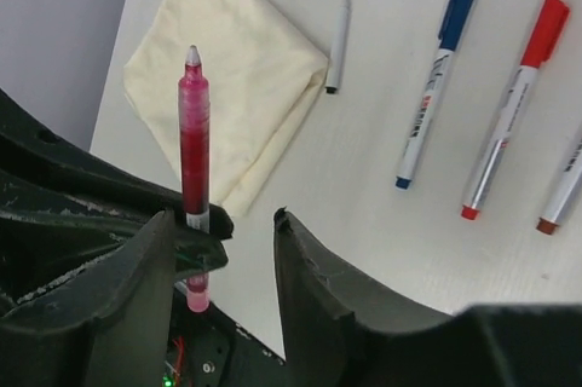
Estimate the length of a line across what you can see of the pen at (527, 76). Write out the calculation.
Actual size ≈ 13.8 cm
Edges: (468, 218), (559, 0)
Size in pixels = √((559 - 468)² + (218 - 0)²) = 236 px
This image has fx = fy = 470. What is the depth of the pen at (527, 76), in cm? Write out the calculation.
Depth = focal length · actual size / size in pixels = 470 · 13.8 / 236 = 27.5 cm
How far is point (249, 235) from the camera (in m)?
0.44
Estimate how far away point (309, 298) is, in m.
0.08
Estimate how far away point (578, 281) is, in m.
0.26
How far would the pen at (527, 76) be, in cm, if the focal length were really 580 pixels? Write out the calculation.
Depth = focal length · actual size / size in pixels = 580 · 13.8 / 236 = 33.9 cm
